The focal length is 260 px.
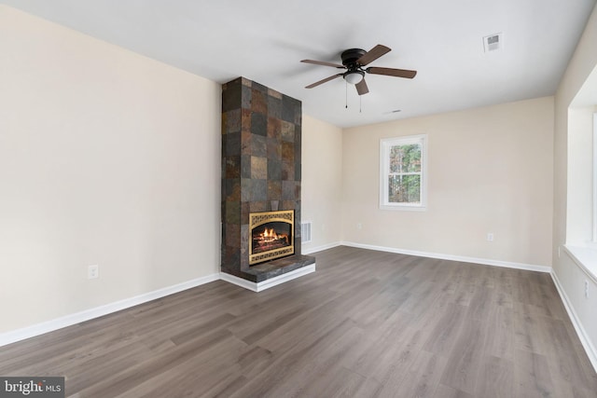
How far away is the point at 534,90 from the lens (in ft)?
11.8

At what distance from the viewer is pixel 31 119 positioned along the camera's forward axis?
7.02 ft

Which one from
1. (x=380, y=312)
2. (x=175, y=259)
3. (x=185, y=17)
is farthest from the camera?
(x=175, y=259)

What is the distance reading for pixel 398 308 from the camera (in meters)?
2.71

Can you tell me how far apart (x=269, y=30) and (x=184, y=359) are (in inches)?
107

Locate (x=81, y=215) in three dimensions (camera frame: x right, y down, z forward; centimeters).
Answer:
(-197, 15, 240)

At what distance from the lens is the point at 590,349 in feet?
6.24

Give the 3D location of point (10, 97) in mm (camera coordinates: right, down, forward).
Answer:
(-2230, -788, 2047)

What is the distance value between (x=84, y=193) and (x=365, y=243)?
4.75 m

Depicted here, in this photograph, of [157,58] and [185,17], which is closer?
[185,17]

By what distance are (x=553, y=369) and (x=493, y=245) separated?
2.91 m

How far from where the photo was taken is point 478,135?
4352 mm

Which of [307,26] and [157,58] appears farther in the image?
[157,58]

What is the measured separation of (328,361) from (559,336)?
6.35 feet

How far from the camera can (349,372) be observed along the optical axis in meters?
1.73

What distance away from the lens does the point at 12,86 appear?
2.06m

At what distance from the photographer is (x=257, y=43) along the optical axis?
255 cm

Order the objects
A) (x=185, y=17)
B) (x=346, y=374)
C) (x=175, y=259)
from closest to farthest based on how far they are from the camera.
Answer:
(x=346, y=374) < (x=185, y=17) < (x=175, y=259)

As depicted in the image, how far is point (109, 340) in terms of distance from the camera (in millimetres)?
2092

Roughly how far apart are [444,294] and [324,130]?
361cm

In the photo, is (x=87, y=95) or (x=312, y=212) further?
(x=312, y=212)

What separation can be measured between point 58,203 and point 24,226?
273mm

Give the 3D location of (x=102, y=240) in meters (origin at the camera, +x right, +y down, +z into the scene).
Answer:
(-1.88, 0.39, 2.53)
